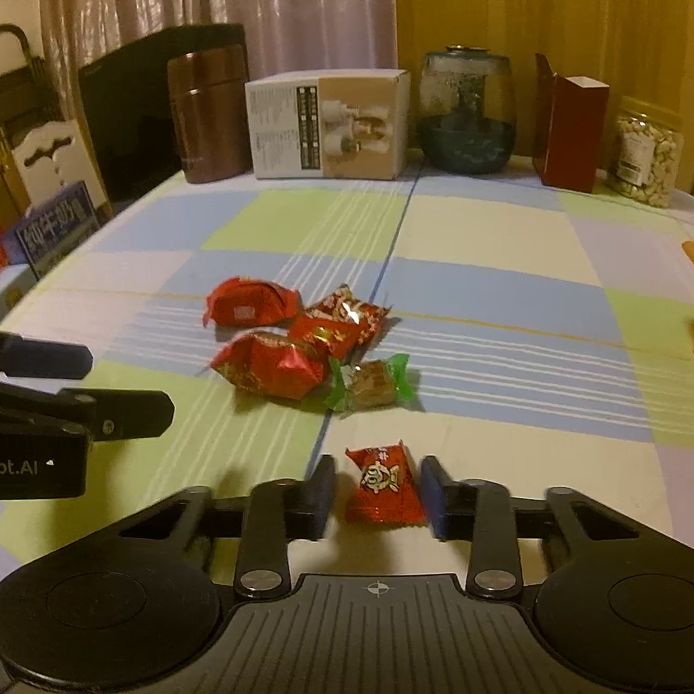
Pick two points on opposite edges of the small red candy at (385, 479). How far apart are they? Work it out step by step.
Actual span ≈ 3.2 cm
Edge pixels: (385, 447), (385, 524)
Apparent span = 524 - 447 = 77 px
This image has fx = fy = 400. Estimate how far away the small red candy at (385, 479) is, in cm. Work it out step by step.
Distance from the camera = focal length * actual span / apparent span = 400 * 3.2 / 77 = 16.6 cm
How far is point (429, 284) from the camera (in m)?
0.28
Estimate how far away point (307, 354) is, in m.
0.19
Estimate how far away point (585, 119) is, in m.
0.35
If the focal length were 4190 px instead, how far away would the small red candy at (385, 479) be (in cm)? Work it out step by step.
Distance from the camera = focal length * actual span / apparent span = 4190 * 3.2 / 77 = 174.1 cm
